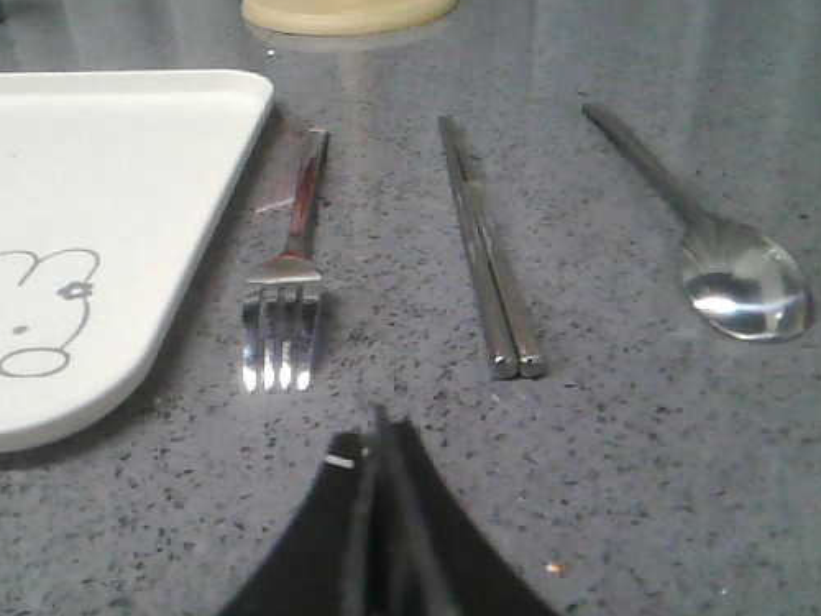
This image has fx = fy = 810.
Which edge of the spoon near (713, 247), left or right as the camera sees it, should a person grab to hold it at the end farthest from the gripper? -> right
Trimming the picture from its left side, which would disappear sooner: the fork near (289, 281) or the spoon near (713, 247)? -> the fork
